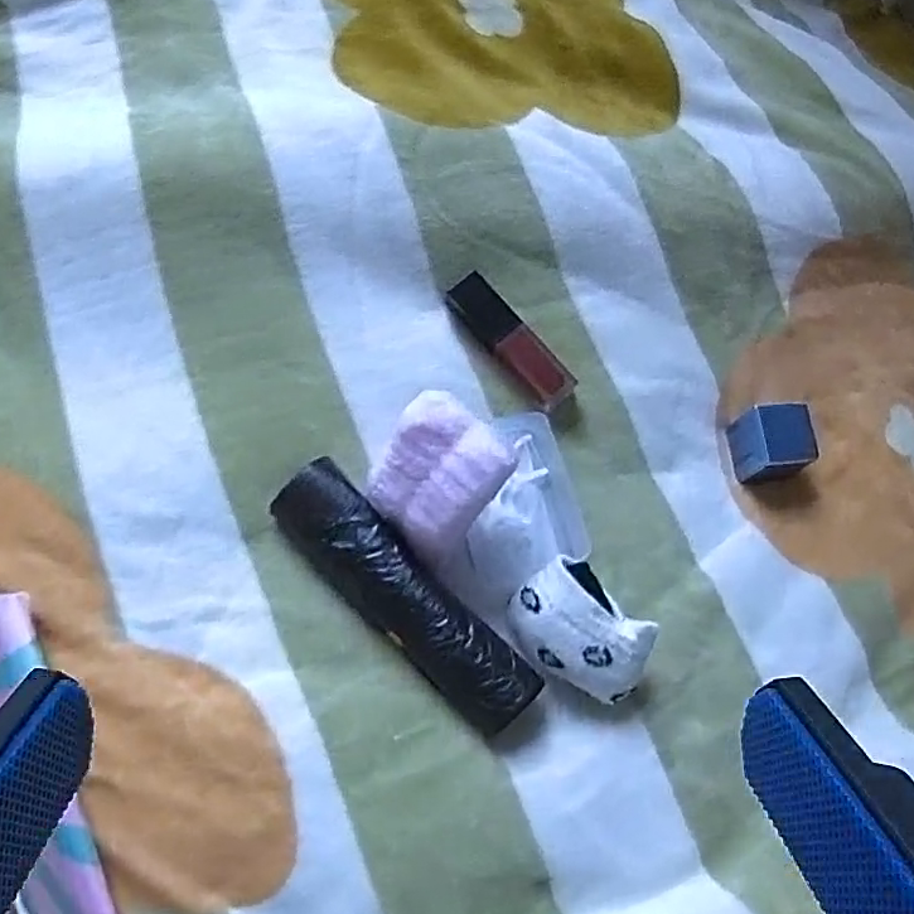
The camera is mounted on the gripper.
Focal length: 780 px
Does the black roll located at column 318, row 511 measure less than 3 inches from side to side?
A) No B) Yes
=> B) Yes
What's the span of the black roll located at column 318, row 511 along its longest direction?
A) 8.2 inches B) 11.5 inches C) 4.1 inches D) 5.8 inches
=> D) 5.8 inches
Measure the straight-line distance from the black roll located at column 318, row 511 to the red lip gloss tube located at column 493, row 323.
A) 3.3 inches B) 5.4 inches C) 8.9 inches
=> B) 5.4 inches
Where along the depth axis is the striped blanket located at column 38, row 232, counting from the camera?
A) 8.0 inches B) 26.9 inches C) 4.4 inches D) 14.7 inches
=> D) 14.7 inches
